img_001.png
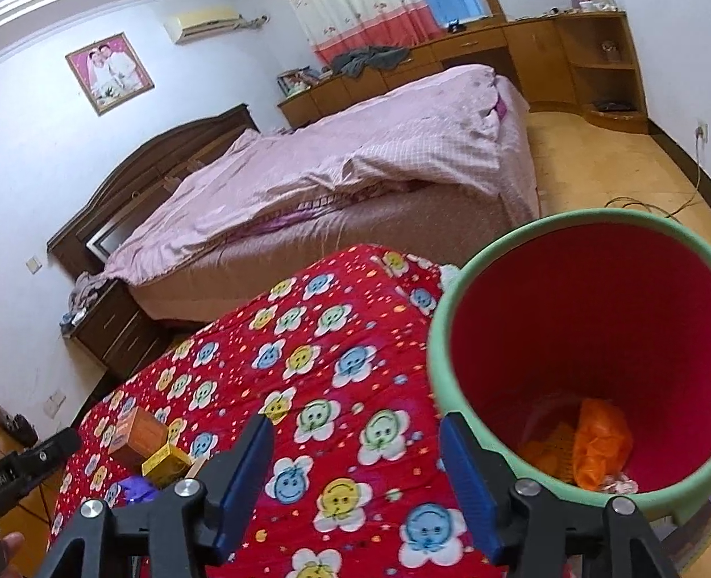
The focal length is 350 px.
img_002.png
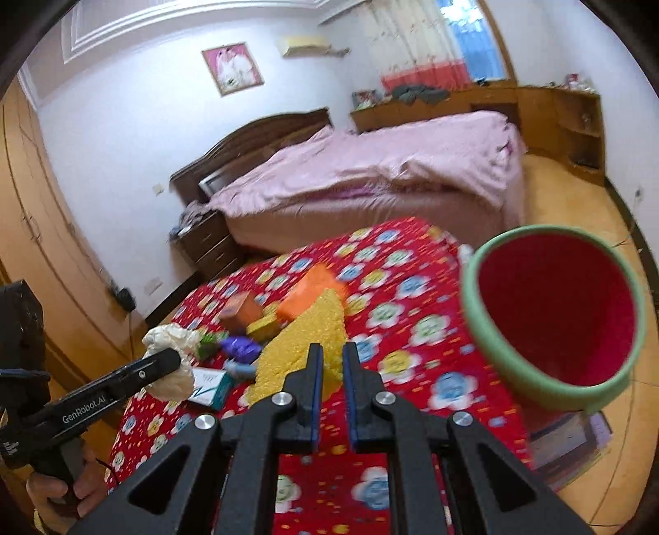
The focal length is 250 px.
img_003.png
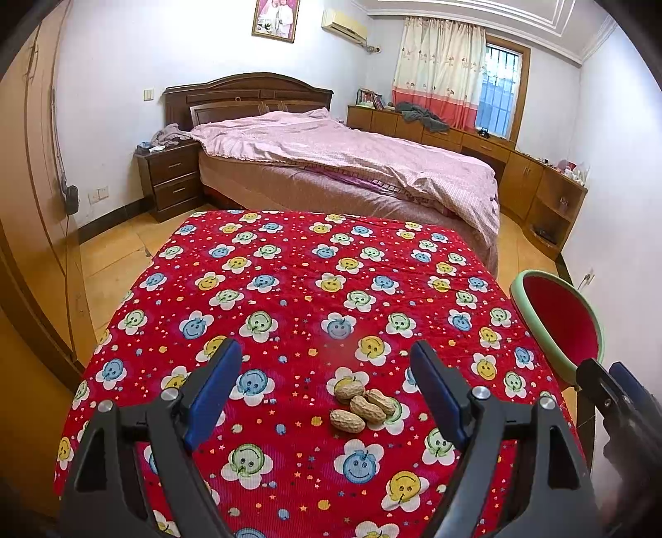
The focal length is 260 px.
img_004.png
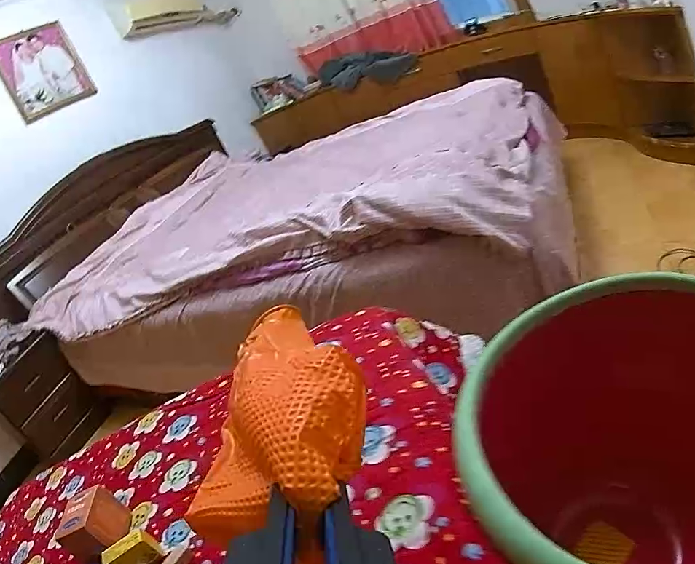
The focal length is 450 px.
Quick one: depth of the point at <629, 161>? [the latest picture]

Approximately 2.00 metres.

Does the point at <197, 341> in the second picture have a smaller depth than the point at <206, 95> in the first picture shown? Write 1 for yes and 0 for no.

1

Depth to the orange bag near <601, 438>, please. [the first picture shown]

Approximately 0.27 metres.

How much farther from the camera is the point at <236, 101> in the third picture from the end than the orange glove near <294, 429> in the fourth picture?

1.83 metres.

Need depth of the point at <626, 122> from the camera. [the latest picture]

Approximately 2.16 metres.

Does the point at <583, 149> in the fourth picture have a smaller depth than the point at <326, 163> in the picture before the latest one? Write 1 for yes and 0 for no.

0

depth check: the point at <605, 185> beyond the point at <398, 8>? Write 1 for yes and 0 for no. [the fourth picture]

0

